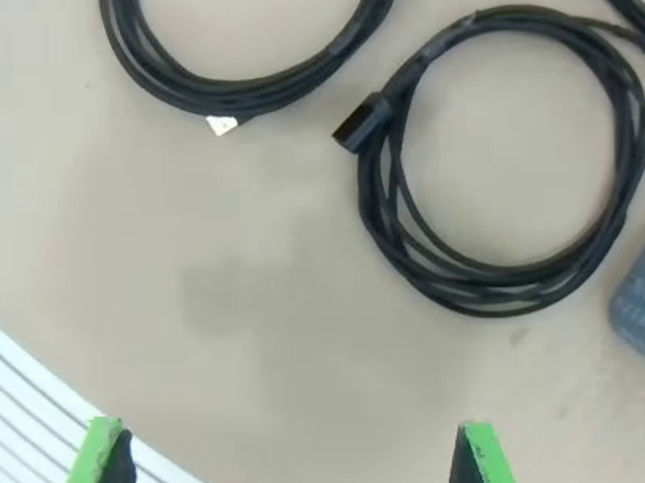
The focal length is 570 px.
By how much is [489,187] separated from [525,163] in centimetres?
2.5

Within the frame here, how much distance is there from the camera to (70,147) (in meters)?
0.310

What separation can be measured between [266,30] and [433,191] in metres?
0.127

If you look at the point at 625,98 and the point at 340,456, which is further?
the point at 340,456

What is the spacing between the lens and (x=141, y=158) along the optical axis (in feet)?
1.012

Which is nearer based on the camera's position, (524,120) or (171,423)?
(524,120)

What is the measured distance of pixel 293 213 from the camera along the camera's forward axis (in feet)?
1.010

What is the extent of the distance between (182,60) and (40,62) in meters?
0.092

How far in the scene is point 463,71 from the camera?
0.297m

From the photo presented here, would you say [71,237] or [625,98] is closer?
[625,98]

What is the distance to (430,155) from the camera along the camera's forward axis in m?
0.302

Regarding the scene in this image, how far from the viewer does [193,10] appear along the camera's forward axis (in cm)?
29.9

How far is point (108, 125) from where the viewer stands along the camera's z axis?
308mm

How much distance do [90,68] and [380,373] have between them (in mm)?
240

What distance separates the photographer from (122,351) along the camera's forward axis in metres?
0.321

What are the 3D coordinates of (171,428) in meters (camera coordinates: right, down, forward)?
(-0.092, 0.110, 0.325)

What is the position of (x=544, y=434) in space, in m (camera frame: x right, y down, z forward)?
(0.132, 0.116, 0.315)

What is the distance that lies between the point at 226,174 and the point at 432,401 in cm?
17.1

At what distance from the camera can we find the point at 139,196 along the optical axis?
1.020 feet

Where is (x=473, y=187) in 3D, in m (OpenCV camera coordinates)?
(0.081, -0.030, 0.303)

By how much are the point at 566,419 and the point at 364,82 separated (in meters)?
0.229
